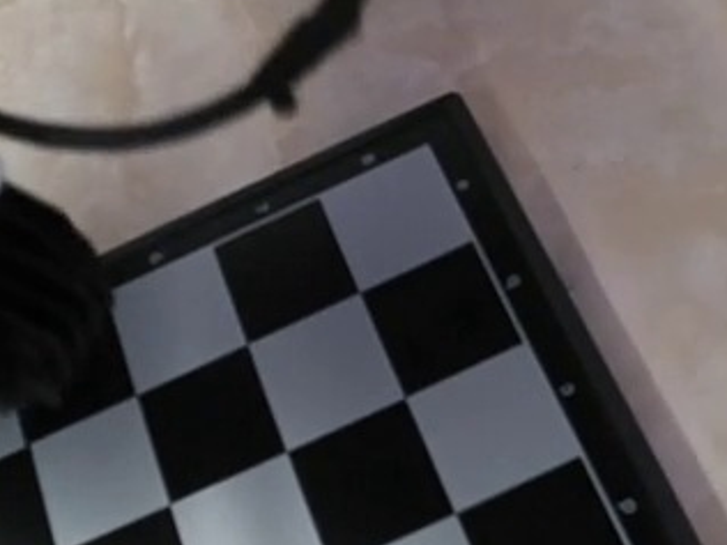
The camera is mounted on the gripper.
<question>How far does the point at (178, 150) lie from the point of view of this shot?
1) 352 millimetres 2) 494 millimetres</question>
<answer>1)</answer>
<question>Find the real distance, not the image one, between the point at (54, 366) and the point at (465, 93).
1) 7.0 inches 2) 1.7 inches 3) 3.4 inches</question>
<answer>1)</answer>
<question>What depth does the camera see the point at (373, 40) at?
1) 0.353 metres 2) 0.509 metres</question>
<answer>1)</answer>
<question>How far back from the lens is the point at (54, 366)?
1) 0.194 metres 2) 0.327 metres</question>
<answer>1)</answer>
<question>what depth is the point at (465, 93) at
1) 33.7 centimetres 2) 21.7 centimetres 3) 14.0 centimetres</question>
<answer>1)</answer>
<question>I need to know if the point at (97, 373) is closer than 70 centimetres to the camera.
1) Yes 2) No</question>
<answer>1)</answer>
